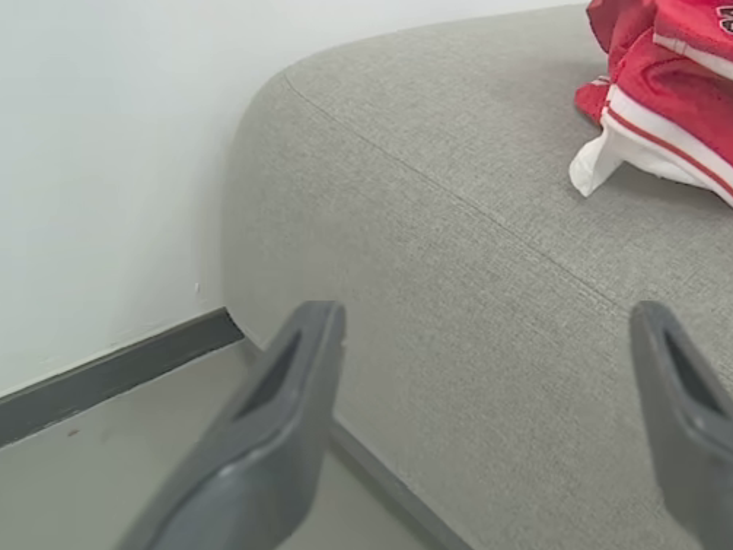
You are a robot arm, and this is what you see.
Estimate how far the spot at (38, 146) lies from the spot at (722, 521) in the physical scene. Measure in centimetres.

55.1 centimetres.

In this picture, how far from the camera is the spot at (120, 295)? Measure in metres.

0.662 metres.

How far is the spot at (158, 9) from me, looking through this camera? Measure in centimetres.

54.9 centimetres.

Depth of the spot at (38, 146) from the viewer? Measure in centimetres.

54.6 centimetres.

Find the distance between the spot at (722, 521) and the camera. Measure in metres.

0.085 metres.

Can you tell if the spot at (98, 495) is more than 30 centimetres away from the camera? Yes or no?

Yes.

